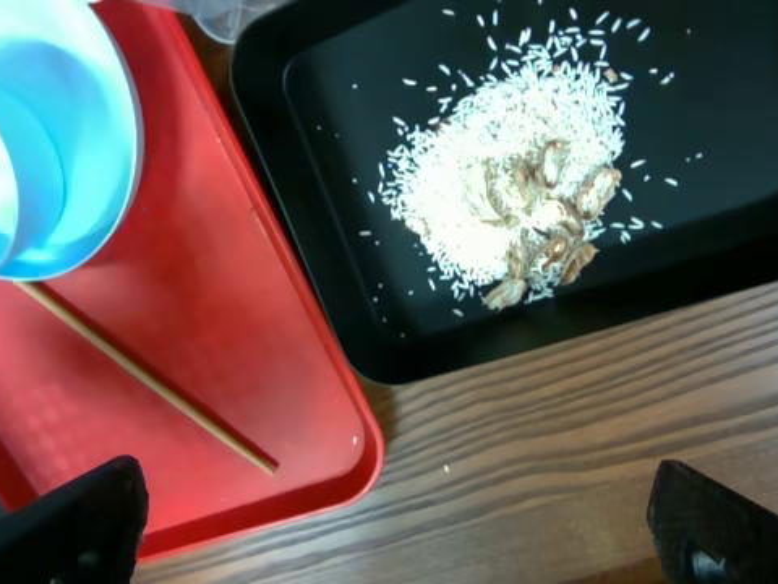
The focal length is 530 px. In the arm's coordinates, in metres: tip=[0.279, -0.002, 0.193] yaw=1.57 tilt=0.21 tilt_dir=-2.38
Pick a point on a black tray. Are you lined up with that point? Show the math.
Black tray: pixel (775, 211)
Spot straight below the gripper: (454, 256)
Error right in the picture: about 0.155 m
Error up in the picture: about 0.028 m
Picture right, in the arm's axes = (cos(yaw), sin(yaw)) = (cos(1.57), sin(1.57)) = (0.001, 1.000)
Picture up, in the arm's axes = (-sin(yaw), cos(yaw)) = (-1.000, 0.001)
Move = error right * picture right + error up * picture up = 0.155 * (0.001, 1.000) + 0.028 * (-1.000, 0.001) = (-0.028, 0.155) m
Goal = tip + move = (0.279, -0.002) + (-0.028, 0.155) = (0.251, 0.153) m
Length of the move = sqrt((-0.028)^2 + 0.155^2) = 0.158 m
Lined up (within 0.02 m)? 0.158 >= 0.02, so no
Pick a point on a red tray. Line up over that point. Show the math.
Red tray: pixel (192, 289)
Spot straight below the gripper: (454, 256)
Error right in the picture: about -0.159 m
Error up in the picture: about -0.028 m
Picture right, in the arm's axes = (cos(yaw), sin(yaw)) = (cos(1.57), sin(1.57)) = (0.001, 1.000)
Picture up, in the arm's axes = (-sin(yaw), cos(yaw)) = (-1.000, 0.001)
Move = error right * picture right + error up * picture up = -0.159 * (0.001, 1.000) + (-0.028) * (-1.000, 0.001) = (0.028, -0.159) m
Goal = tip + move = (0.279, -0.002) + (0.028, -0.159) = (0.307, -0.161) m
Length of the move = sqrt(0.028^2 + (-0.159)^2) = 0.161 m
Lined up to begin with (within 0.02 m)? 0.161 >= 0.02, so no
